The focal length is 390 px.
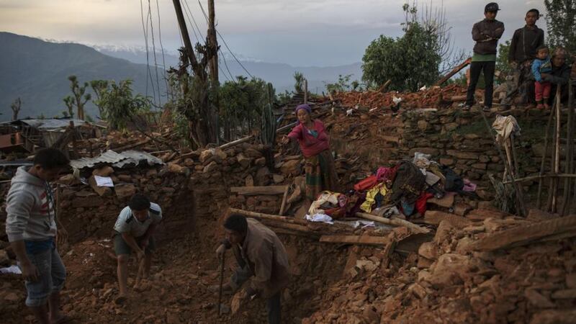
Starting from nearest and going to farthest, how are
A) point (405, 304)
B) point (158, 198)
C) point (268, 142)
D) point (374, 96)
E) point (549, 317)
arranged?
point (549, 317) → point (405, 304) → point (158, 198) → point (268, 142) → point (374, 96)

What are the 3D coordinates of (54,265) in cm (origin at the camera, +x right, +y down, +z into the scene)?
(-216, 95, 357)

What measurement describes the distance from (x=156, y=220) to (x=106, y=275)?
4.87ft

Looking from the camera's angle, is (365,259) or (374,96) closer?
(365,259)

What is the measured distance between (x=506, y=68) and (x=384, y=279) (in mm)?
14971

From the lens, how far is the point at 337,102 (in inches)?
444

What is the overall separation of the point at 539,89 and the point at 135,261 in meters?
7.36

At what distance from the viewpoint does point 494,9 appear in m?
6.73

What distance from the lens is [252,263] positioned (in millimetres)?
3961

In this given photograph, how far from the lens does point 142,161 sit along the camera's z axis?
22.4 ft

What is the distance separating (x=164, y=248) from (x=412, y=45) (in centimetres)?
1068

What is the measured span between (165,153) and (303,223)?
13.0 feet

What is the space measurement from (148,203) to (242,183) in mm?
3151

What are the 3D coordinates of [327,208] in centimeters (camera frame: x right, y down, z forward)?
(61, 72, 600)

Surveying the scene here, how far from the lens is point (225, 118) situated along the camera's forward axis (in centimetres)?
862

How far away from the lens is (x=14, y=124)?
1625cm

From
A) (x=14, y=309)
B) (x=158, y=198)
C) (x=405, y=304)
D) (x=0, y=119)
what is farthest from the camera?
(x=0, y=119)

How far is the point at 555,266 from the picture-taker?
2662mm

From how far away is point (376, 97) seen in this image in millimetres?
10914

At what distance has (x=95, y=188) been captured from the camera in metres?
6.26

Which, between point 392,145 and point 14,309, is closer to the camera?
point 14,309

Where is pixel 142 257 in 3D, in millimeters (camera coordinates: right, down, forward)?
(-1748, 1150, 4656)

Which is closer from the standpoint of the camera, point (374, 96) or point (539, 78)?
point (539, 78)
